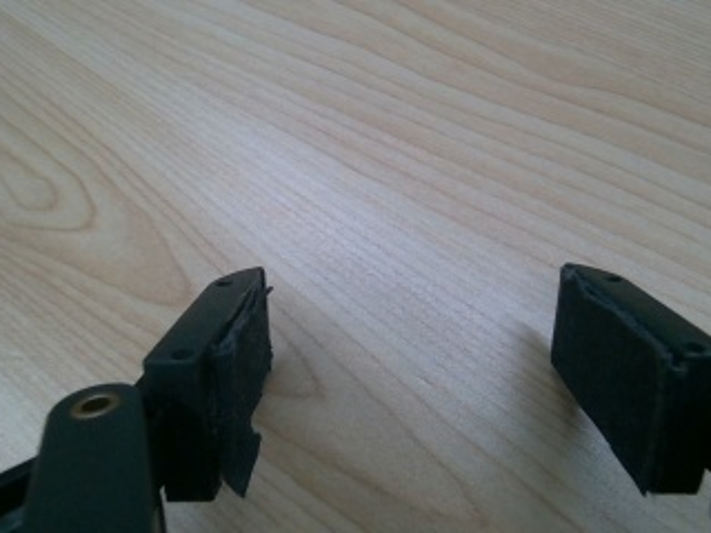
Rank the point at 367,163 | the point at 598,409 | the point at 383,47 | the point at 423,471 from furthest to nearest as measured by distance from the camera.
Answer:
the point at 383,47 > the point at 367,163 > the point at 423,471 > the point at 598,409

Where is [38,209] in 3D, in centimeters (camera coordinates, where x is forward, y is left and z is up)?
(13.7, 8.8, 1.6)

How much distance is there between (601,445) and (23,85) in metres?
0.20

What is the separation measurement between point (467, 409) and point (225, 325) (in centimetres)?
5.9

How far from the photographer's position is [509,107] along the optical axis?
145mm

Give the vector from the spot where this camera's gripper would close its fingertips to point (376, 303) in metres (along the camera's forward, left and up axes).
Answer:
(0.006, 0.008, -0.002)

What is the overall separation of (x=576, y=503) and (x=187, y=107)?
0.487ft

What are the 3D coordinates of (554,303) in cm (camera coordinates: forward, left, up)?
(11.8, -4.9, -0.9)

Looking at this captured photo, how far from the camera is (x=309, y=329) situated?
0.380ft

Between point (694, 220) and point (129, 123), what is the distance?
0.16 meters

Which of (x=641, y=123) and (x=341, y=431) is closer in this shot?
(x=341, y=431)

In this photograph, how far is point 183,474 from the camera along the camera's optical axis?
67mm

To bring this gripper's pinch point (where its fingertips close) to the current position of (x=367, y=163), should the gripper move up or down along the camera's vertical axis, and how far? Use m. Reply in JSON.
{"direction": "up", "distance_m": 0.036}

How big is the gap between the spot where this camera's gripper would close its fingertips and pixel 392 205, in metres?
0.03

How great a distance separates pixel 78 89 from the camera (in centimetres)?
15.9

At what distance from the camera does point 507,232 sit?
12.4 centimetres

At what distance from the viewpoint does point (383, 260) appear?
12.2 cm

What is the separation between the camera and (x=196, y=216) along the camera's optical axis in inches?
5.22

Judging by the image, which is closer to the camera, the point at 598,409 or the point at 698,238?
the point at 598,409

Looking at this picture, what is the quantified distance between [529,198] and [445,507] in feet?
0.26

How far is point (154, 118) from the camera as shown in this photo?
0.15 m

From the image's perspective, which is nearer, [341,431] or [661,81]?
[341,431]

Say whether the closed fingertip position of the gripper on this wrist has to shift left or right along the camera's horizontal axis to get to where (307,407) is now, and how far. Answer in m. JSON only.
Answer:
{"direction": "left", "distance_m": 0.023}

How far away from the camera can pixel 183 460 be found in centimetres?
6.7

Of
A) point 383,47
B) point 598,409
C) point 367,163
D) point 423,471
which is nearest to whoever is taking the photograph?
point 598,409

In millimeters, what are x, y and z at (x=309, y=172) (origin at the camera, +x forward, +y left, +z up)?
(137, 13, 27)

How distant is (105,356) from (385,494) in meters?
0.07
